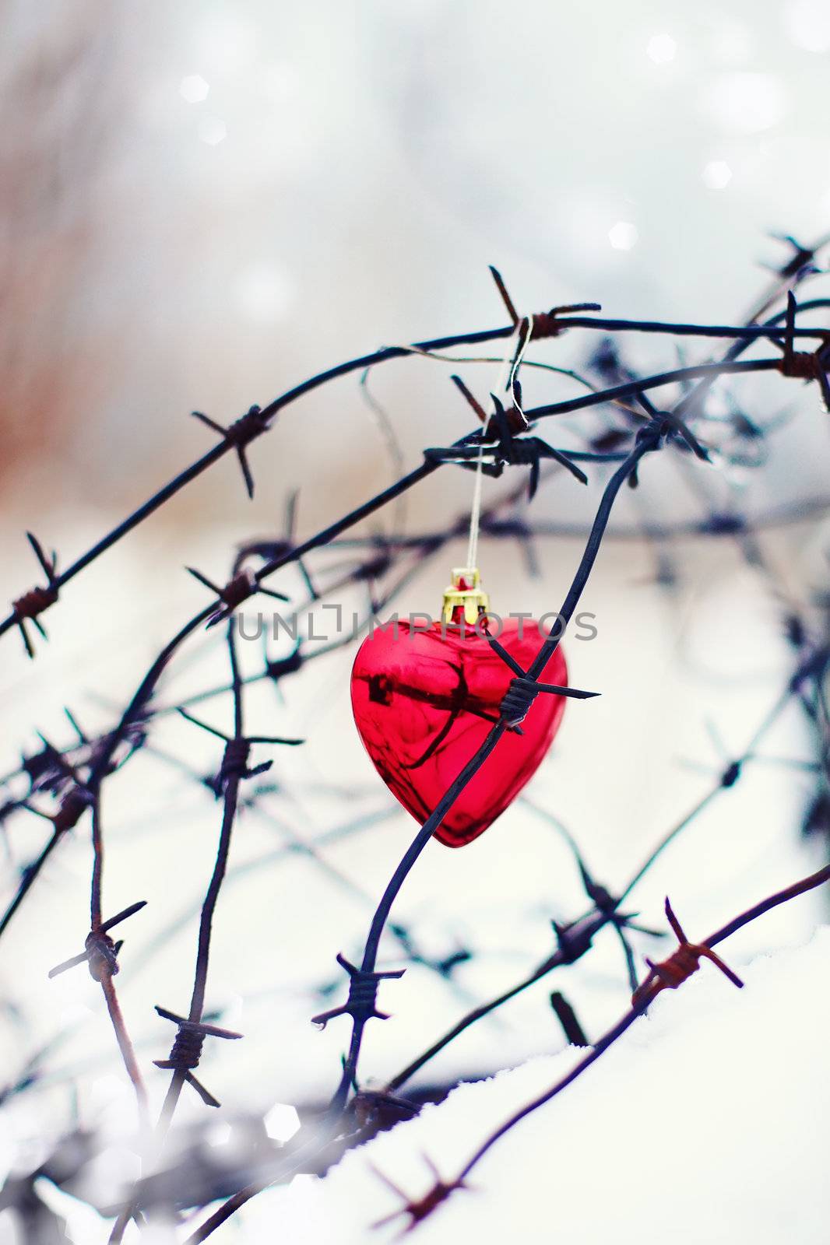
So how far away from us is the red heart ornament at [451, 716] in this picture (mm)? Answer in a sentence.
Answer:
The estimated depth of the red heart ornament at [451, 716] from the camera is 336 mm.
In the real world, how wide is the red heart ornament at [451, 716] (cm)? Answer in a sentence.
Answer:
The red heart ornament at [451, 716] is roughly 5.9 cm across.
